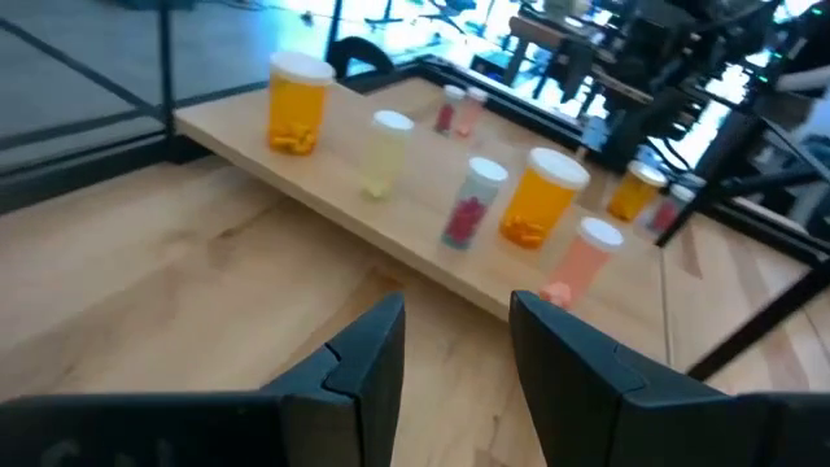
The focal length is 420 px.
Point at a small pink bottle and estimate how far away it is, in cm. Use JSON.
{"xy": [476, 95], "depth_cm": 55.5}
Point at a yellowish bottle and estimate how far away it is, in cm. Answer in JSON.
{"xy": [387, 144], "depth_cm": 28.0}
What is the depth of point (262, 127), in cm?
34.1
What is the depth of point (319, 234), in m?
0.33
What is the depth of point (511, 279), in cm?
28.6
